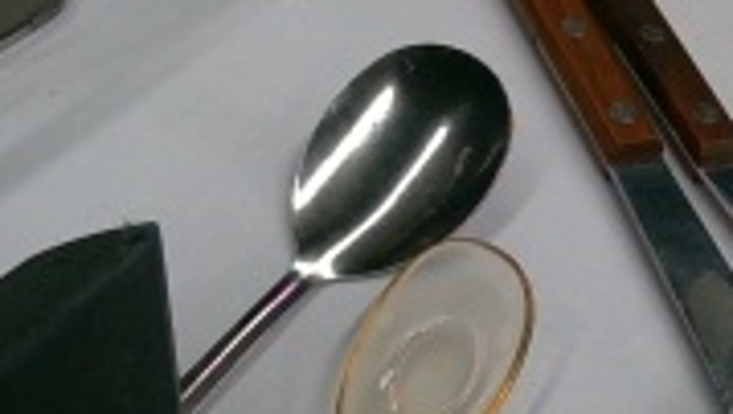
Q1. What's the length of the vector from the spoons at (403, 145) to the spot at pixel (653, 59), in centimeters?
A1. 6.5 cm

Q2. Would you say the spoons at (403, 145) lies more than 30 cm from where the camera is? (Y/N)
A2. N

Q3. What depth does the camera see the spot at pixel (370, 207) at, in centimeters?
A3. 17.0 cm

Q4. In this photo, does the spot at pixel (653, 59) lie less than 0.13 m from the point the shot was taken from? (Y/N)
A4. N

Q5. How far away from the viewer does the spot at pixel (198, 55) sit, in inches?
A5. 8.1 in

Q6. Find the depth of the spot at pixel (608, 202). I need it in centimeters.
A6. 18.1 cm

